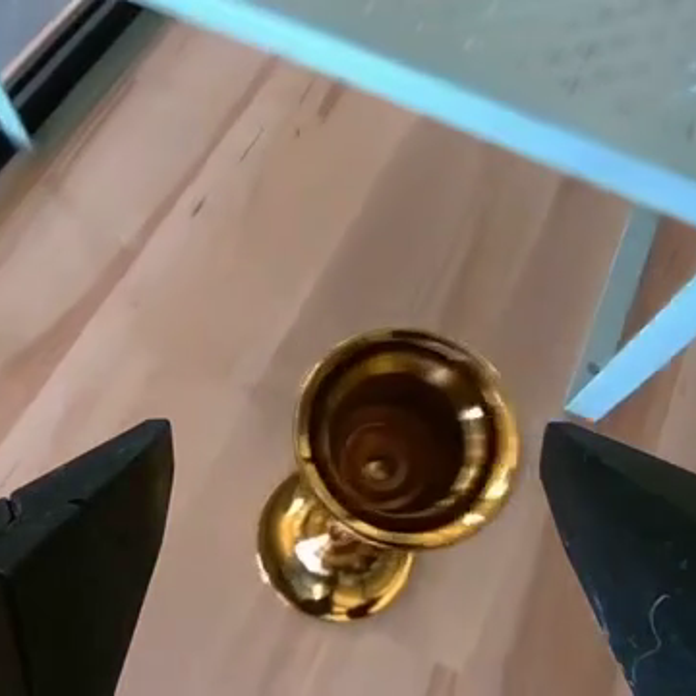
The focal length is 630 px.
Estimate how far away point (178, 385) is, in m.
0.296
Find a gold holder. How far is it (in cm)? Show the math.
Position in the image: (397, 490)
Opposite edges: (294, 450), (495, 514)
Span in pixels = √((495 − 294)² + (514 − 450)²) = 211 px
Real span ≈ 3.1 cm
Distance from the camera = focal length × real span ÷ span in pixels = 630 × 3.1 ÷ 211 = 9.3 cm
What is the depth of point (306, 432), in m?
0.095
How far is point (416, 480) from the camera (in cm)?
9.8
